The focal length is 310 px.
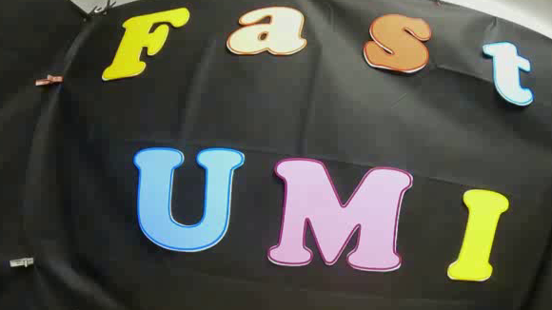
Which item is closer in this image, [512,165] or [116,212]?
[512,165]

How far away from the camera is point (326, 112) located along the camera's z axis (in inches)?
32.43

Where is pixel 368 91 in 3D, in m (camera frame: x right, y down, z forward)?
(0.239, -0.208, 0.819)

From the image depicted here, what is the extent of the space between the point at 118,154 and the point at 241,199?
0.450m

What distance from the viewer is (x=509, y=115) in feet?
2.460

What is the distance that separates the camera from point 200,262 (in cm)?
81.8

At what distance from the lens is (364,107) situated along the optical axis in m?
0.812

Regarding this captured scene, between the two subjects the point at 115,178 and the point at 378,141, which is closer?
the point at 378,141

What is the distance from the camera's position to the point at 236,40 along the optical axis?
2.992 ft

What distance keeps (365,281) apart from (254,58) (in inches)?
31.22

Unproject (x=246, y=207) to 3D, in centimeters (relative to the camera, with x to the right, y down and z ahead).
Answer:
(-8.1, 15.6, 81.6)

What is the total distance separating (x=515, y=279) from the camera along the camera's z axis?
2.187 feet

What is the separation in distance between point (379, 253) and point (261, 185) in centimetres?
37.4

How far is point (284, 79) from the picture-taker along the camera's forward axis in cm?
85.9

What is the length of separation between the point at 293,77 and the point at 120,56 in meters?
0.667

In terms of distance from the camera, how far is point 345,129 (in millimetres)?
808

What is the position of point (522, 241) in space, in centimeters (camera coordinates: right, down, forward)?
(73.1, 25.2, 68.3)

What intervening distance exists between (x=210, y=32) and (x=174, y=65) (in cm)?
15.9

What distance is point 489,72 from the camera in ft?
2.568

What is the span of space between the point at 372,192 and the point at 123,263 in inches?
31.59
